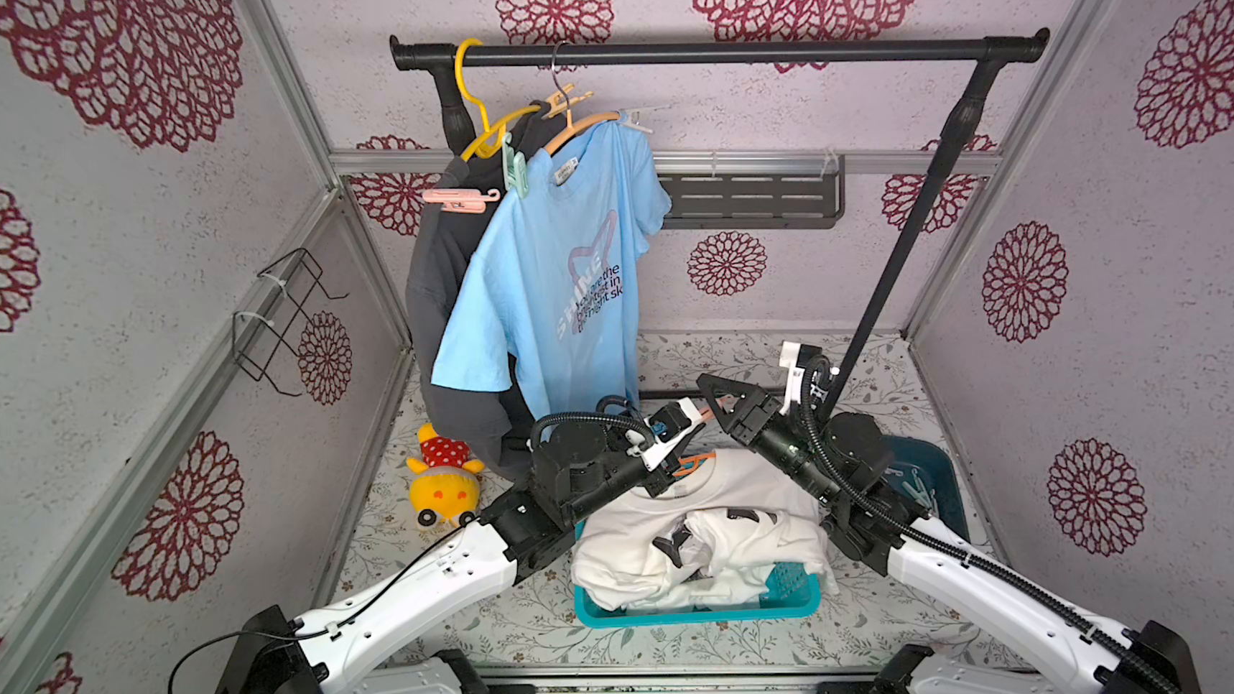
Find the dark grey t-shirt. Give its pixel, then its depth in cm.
(442, 246), 56.9 cm
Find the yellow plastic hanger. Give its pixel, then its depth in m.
(493, 139), 0.620 m
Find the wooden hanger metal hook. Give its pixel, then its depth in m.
(572, 128), 0.587 m
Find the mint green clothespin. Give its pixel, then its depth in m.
(514, 162), 0.498 m
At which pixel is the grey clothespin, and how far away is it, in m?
(634, 119), 0.688 m
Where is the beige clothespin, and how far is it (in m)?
(556, 103), 0.693 m
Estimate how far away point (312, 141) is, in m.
0.896
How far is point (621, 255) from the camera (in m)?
0.826
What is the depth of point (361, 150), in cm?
93.6
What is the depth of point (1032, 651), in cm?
45.6
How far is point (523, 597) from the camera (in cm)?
86.0
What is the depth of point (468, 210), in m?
0.556
